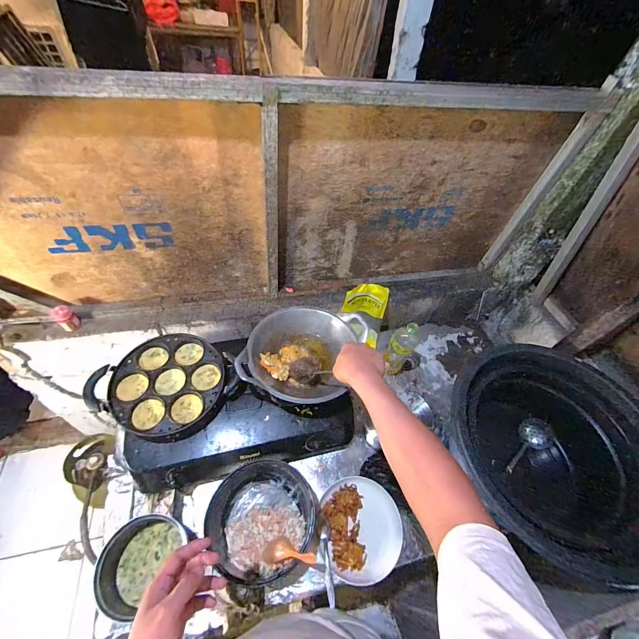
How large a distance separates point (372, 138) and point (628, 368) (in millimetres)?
1025

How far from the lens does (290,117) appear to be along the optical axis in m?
0.629

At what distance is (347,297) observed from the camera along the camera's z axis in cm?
105.1

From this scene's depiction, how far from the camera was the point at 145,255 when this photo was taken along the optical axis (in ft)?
2.741

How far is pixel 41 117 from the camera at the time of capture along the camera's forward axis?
558 millimetres

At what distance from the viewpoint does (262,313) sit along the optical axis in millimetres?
1009

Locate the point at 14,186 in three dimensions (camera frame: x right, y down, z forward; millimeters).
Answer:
(-654, -284, 646)

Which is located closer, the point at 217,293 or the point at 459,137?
the point at 459,137

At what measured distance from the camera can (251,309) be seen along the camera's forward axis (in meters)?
1.021

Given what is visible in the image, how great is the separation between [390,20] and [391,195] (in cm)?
127.6

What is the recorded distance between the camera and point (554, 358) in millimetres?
942

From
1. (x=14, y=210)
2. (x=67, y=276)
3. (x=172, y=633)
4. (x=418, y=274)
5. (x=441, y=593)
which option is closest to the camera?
(x=441, y=593)

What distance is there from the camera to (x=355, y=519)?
0.785 metres

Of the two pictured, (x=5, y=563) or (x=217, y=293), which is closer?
(x=217, y=293)

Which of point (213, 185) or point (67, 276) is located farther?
point (67, 276)

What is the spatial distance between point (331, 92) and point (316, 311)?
53.9 centimetres

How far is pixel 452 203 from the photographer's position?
910mm

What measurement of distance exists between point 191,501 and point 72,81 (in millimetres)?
925

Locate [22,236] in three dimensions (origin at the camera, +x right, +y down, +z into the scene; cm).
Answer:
(-72.6, -20.3, 73.7)

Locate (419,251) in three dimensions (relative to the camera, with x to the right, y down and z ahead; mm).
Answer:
(346, -236, 1050)

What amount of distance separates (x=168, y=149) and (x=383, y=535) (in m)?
1.040

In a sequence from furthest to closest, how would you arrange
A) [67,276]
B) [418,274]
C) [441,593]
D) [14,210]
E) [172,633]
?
[418,274]
[67,276]
[14,210]
[172,633]
[441,593]

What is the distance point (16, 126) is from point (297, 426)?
0.858 metres
